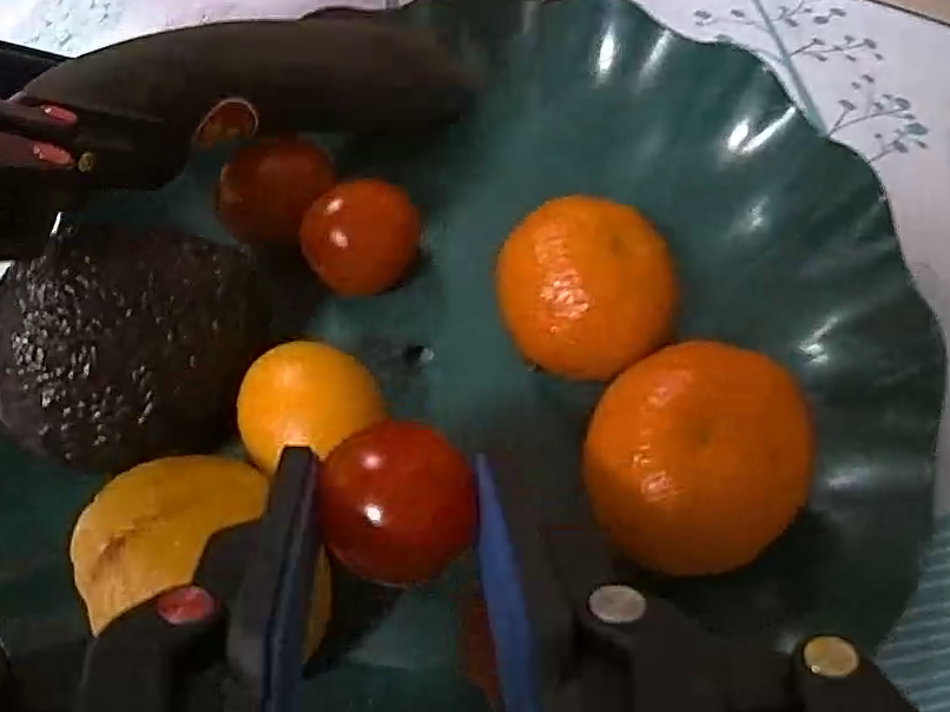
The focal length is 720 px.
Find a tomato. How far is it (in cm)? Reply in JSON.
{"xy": [394, 487], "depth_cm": 11.1}
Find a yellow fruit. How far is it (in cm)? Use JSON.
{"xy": [303, 391], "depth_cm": 14.6}
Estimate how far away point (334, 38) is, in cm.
19.4
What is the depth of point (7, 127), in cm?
11.5
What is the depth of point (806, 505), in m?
0.125
